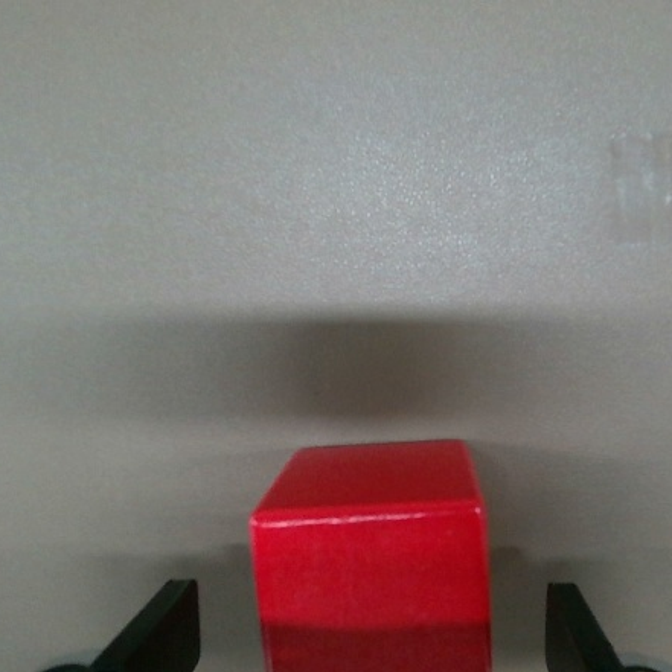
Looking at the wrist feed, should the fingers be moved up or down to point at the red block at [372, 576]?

In the camera picture, the jaws need to travel toward the red block at [372, 576] by going up.

